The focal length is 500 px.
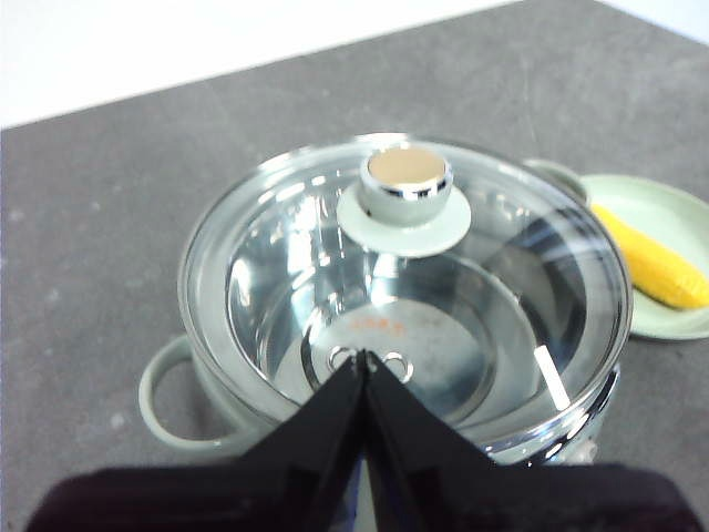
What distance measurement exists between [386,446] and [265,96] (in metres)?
0.658

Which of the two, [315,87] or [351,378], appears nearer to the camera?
[351,378]

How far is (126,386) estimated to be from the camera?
0.387 m

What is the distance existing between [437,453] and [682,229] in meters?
0.505

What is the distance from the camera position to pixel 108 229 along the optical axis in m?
0.507

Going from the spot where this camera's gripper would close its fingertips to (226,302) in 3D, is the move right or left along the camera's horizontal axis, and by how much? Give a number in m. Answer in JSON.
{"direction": "left", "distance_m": 0.075}

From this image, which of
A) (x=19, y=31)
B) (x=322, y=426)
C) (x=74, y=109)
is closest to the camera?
(x=322, y=426)

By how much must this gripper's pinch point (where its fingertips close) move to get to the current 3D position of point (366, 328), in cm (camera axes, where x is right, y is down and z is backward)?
(0.2, 1.7, -22.7)

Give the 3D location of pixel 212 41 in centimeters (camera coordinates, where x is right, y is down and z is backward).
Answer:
(-20.8, -31.2, -69.9)

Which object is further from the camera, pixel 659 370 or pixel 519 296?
pixel 659 370

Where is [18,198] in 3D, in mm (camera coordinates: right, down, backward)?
(-371, -73, -544)

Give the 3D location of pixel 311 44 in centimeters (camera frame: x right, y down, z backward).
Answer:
(-7.8, -34.1, -77.7)

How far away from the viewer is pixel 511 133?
60.4cm

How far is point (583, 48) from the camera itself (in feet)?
2.460

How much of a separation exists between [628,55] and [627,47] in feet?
0.101

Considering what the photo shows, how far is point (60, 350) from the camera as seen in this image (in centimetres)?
41.0

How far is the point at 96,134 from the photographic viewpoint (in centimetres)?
62.4

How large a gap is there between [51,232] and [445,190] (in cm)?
43.8

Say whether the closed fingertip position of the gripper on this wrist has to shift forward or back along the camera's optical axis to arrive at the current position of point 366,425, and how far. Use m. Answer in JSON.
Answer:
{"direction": "back", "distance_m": 0.020}

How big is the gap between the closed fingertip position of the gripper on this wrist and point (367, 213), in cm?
14.3

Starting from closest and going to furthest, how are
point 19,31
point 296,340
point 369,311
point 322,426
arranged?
point 322,426
point 296,340
point 369,311
point 19,31

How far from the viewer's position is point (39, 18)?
58.5 cm

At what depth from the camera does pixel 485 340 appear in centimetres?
35.4

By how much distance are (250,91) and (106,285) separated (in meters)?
0.354

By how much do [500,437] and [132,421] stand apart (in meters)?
0.282

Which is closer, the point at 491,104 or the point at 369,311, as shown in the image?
the point at 369,311

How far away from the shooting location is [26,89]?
2.048 ft
